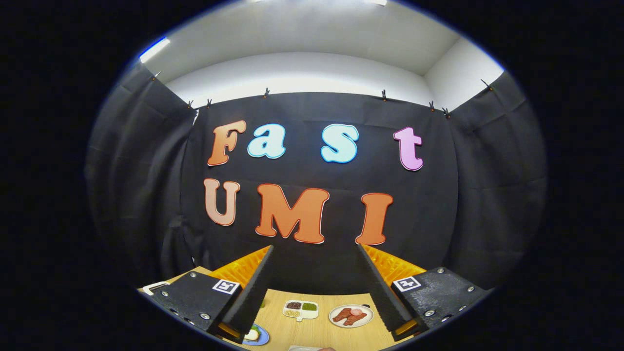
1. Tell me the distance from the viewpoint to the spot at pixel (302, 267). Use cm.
Looks like 70.2 centimeters.
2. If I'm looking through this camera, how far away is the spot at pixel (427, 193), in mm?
Somewhere near 654 millimeters.
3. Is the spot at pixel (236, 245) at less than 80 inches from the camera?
Yep
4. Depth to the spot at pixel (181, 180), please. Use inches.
35.7 inches from the camera.
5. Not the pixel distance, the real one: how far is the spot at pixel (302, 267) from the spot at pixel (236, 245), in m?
Somewhere around 0.417 meters.
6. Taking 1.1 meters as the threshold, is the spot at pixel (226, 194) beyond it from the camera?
Nope
